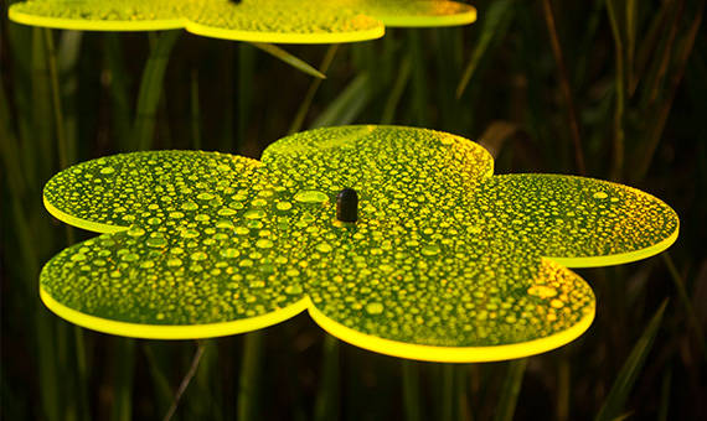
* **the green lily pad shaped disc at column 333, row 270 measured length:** 19.0 centimetres
